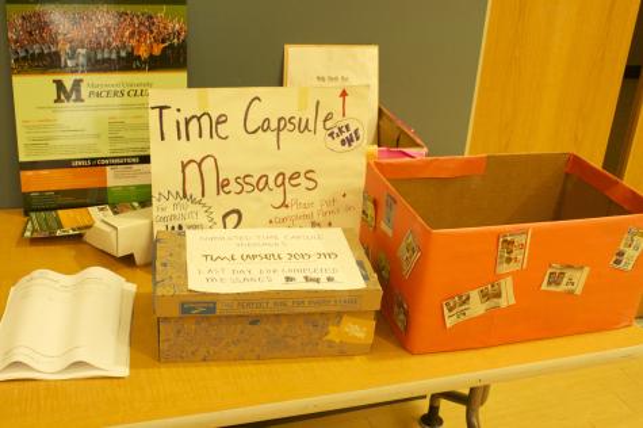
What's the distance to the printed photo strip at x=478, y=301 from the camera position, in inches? 63.0 inches
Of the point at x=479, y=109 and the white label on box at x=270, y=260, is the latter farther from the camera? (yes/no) No
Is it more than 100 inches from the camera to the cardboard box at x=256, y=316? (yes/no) No
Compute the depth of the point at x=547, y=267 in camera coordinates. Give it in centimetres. 161.5 centimetres
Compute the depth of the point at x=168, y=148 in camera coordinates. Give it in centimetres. 167.2 centimetres
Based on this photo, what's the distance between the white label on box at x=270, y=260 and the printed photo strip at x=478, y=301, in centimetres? 33.7 centimetres
